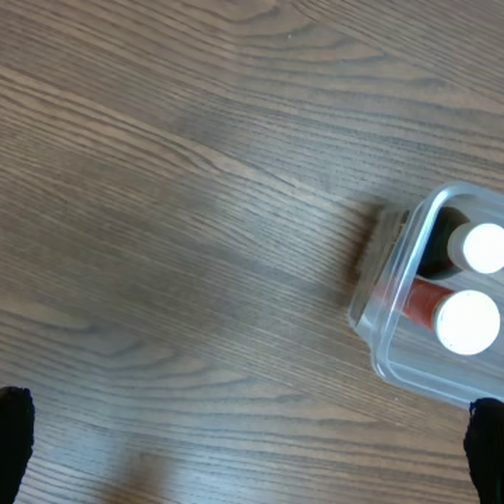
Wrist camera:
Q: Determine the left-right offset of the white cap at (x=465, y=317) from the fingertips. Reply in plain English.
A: Compared with the fingertips, the white cap at (x=465, y=317) sits off to the side by 0.114 m to the right.
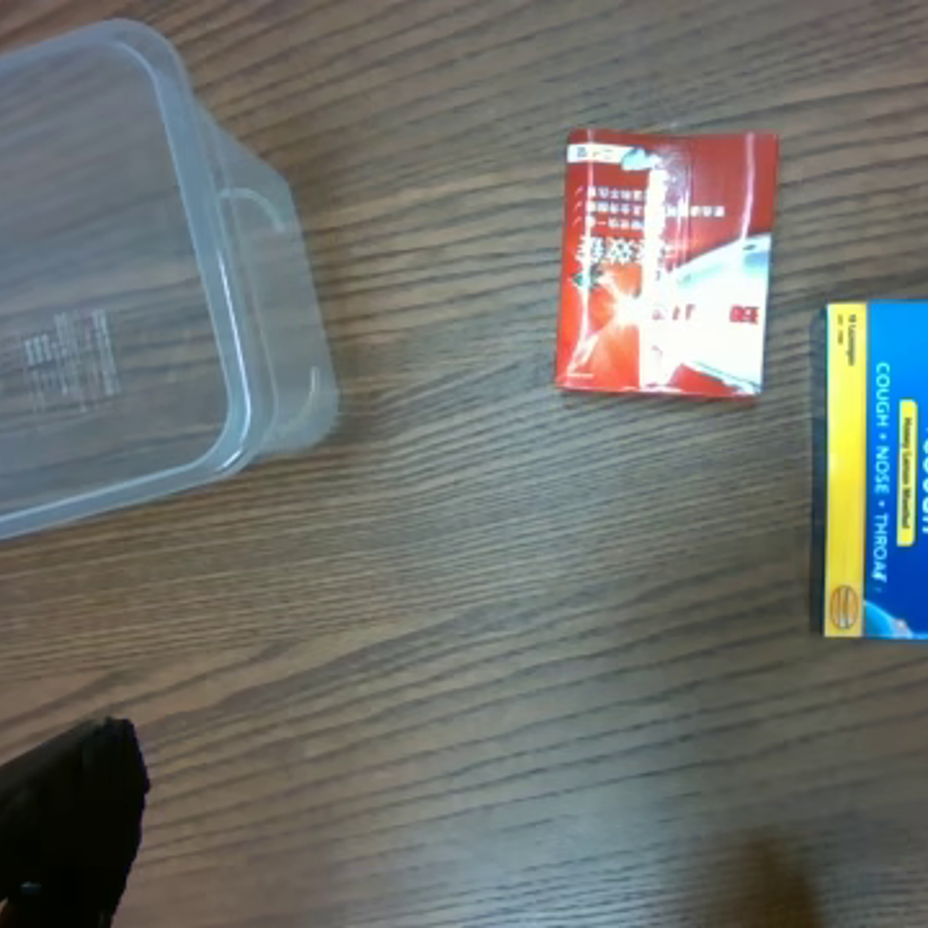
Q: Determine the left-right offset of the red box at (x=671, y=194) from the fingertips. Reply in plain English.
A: Compared with the fingertips, the red box at (x=671, y=194) sits off to the side by 0.046 m to the right.
